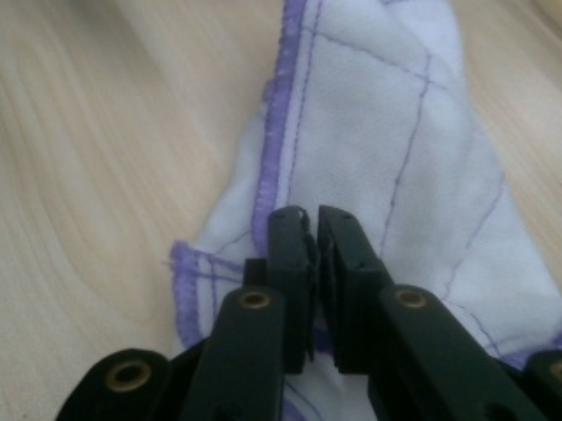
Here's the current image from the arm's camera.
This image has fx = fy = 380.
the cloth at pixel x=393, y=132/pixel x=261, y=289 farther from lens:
the cloth at pixel x=393, y=132
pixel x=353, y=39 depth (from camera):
0.094 meters
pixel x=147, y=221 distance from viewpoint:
0.135 meters
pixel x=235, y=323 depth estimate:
0.062 meters
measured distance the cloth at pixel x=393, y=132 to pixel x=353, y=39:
0.025 meters
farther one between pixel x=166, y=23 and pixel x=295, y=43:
pixel x=166, y=23
